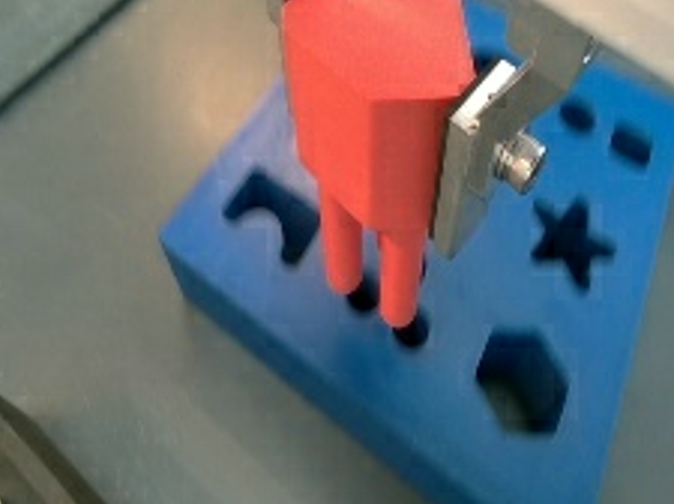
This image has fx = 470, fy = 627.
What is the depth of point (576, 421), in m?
0.208
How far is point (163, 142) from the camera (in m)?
0.339
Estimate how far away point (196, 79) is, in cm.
36.6
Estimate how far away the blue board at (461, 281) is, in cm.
25.3
